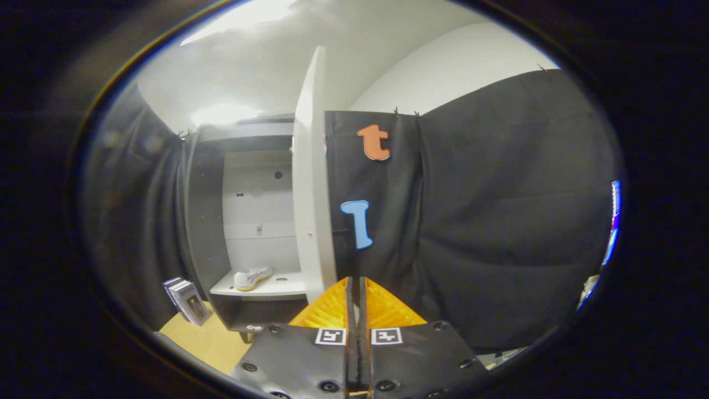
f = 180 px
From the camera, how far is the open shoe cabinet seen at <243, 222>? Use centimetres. 63.8cm
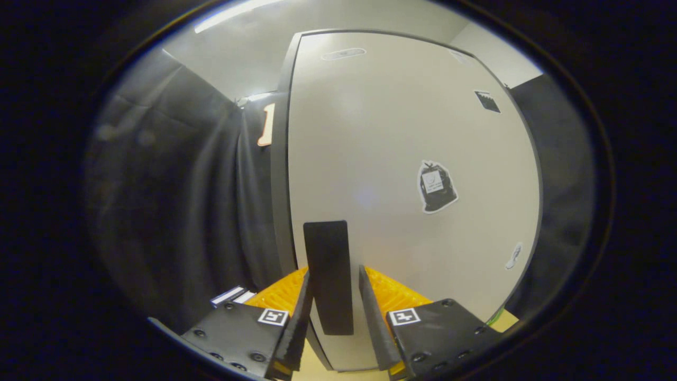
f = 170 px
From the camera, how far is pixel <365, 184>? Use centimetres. 12.2cm
